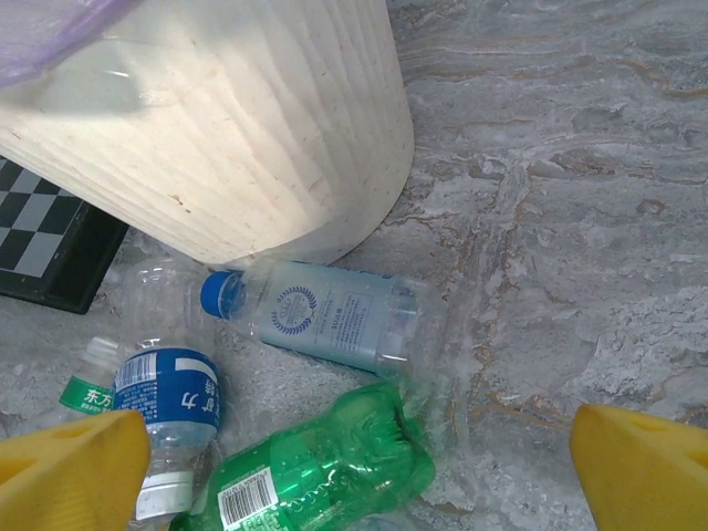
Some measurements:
Reading the image from its left edge, does the blue-labelled bottle at (172,404) come later than the green bottle at (321,470)? no
To move the blue-labelled bottle at (172,404) onto the spot of the green bottle at (321,470) by the shortest path, which way does it go in the image, right or left? right
